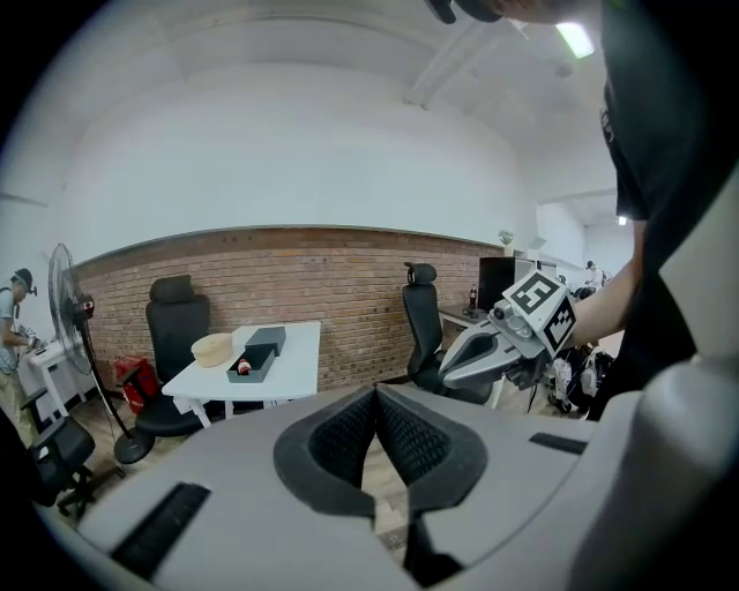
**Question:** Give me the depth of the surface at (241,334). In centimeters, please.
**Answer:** 97

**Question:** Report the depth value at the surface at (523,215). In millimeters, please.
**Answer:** 1886

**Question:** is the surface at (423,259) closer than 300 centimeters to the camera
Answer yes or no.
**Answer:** Yes

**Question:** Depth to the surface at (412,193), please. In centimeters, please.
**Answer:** 129

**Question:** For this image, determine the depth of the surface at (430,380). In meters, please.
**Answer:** 1.06

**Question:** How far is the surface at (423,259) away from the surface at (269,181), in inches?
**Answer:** 54

